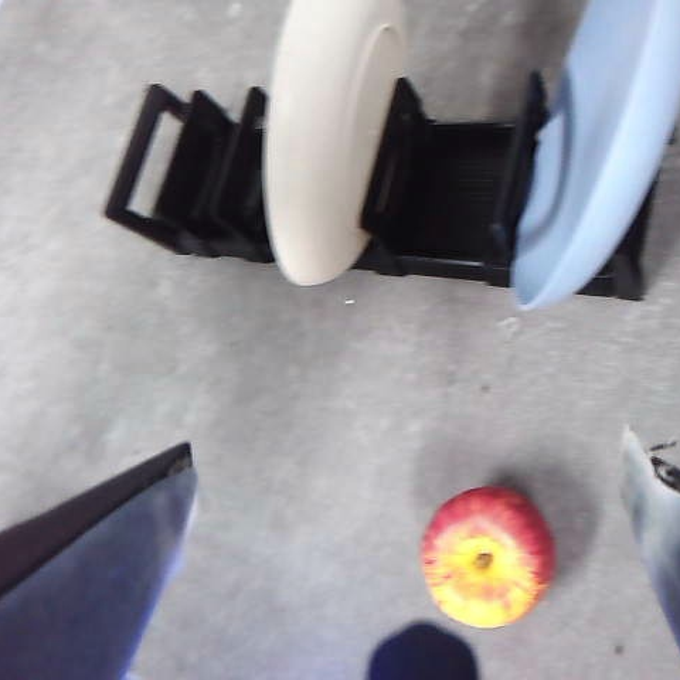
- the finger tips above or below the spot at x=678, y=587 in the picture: above
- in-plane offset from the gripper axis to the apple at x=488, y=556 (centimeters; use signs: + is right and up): [3.9, -15.0]
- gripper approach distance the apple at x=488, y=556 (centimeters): 14.9
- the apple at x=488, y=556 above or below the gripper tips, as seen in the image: below
